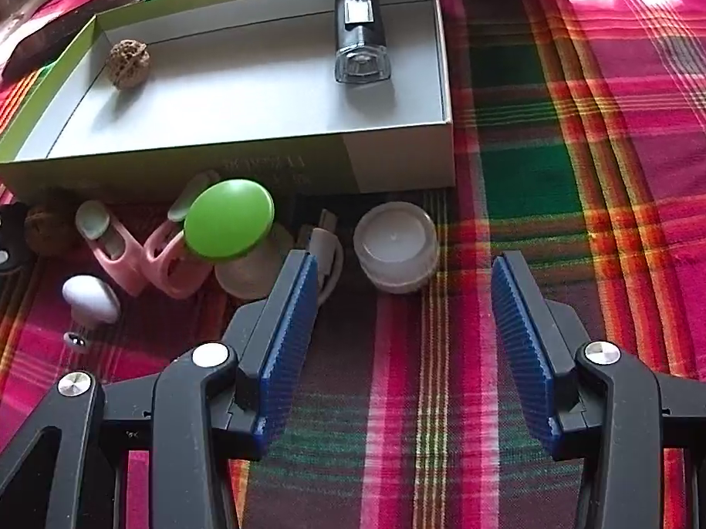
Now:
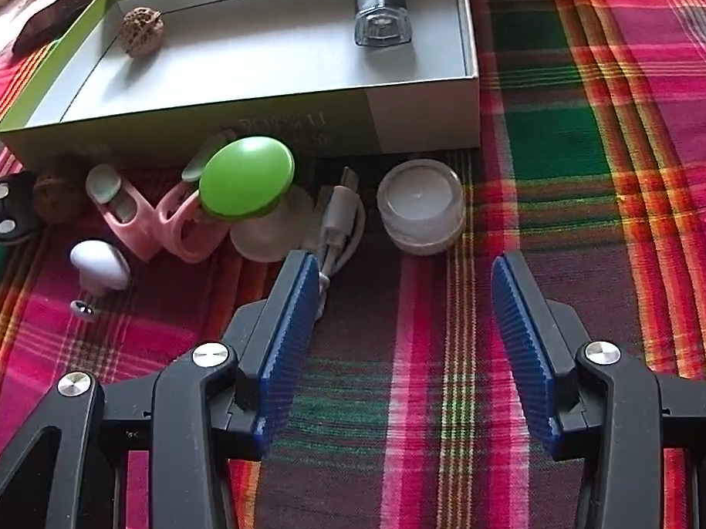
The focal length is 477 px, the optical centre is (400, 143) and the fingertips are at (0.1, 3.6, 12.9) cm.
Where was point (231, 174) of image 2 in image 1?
[215, 215]
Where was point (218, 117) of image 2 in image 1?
[202, 158]
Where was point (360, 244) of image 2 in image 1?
[338, 284]
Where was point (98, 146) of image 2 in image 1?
[87, 182]
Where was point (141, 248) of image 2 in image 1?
[130, 284]
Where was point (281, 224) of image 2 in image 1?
[262, 263]
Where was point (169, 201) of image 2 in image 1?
[156, 239]
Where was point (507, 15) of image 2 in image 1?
[486, 49]
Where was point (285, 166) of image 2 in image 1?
[266, 209]
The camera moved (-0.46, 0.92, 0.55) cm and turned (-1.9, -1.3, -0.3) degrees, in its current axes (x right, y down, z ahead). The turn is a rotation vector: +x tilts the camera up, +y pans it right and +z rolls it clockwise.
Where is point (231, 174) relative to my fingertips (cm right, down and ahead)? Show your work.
Match in image 1: (215, 215)
Lens distortion: too large to triangulate
Depth by eye ≈ 14.6 cm
Right of the camera ≈ -5.4 cm
Down from the camera ≈ 1.0 cm
From the fingertips = (right, down, depth) − fingertips = (-5.4, 1.0, 14.6) − (0.1, 3.6, 12.9) = (-5.5, -2.6, 1.7) cm
Is that point where the fingertips would close? no
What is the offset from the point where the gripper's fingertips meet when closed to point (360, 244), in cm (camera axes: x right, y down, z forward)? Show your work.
Match in image 1: (338, 284)
Lens distortion: too large to triangulate
Depth by eye ≈ 15.7 cm
Right of the camera = (x − centre x) × depth / focal length = (360 − 400) × 15.7 / 477 = -1.3 cm
Down from the camera = (y − centre y) × depth / focal length = (244 − 143) × 15.7 / 477 = 3.3 cm
From the fingertips = (right, down, depth) − fingertips = (-1.3, 3.3, 15.7) − (0.1, 3.6, 12.9) = (-1.4, -0.3, 2.8) cm
Is that point where the fingertips would close? no
